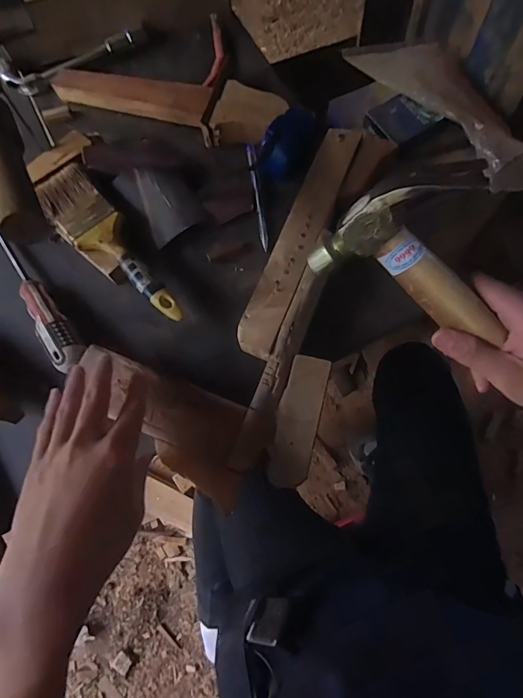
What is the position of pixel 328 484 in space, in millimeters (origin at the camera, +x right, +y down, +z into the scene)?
(202, 405, 1158)

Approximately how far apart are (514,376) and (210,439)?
0.257m

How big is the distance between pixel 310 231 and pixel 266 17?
6.652 ft

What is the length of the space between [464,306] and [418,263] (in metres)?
0.049

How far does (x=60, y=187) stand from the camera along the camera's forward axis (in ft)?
1.520

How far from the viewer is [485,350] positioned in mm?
299

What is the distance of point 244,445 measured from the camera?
356 millimetres

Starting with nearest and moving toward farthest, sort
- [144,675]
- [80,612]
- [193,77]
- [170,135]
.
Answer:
[80,612], [170,135], [193,77], [144,675]

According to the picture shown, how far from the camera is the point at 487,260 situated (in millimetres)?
869

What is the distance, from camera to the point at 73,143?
48.3 centimetres

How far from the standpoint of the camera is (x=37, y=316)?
1.366 ft

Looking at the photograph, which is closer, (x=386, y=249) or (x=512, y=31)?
(x=386, y=249)

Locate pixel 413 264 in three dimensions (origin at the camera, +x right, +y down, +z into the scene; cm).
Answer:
(10.8, -6.0, 28.2)

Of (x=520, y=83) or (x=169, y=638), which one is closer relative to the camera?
(x=520, y=83)

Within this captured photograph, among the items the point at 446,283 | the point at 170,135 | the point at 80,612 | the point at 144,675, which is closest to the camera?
the point at 80,612

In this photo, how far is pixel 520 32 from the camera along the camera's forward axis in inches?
16.99

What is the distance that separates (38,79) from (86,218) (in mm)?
262

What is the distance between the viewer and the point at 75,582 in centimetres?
24.2

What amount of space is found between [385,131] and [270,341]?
300mm

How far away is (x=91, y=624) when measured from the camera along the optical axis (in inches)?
44.94

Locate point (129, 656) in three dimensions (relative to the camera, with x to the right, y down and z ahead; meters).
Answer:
(-0.373, 0.875, 1.110)

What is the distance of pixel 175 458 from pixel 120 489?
0.295 feet
